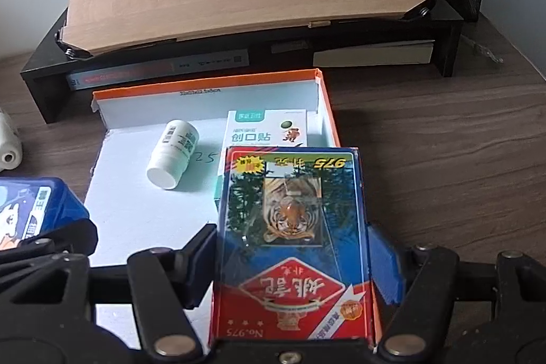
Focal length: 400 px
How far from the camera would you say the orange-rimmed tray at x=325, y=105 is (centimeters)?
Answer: ~32.7 cm
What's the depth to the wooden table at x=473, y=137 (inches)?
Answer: ~14.1 in
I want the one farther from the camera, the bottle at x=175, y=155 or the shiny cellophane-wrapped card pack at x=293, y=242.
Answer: the bottle
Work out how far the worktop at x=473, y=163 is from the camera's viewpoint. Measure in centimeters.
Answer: ~33.3 cm
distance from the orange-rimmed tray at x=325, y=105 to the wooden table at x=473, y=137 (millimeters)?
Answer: ~155 mm
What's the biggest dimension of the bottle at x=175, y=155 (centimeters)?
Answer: ~6.2 cm
